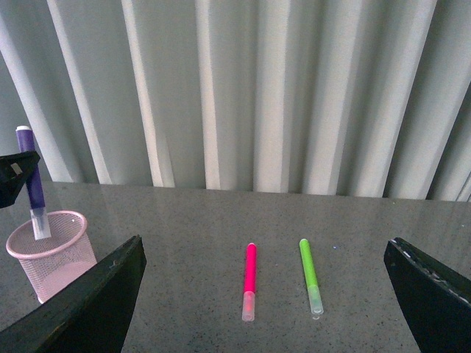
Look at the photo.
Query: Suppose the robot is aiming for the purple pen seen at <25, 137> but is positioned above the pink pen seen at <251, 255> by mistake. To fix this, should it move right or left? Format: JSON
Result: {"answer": "left"}
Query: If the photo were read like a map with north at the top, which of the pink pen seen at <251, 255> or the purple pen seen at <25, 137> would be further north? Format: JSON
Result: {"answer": "the purple pen"}
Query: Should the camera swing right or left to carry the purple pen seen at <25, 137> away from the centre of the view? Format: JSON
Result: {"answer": "right"}
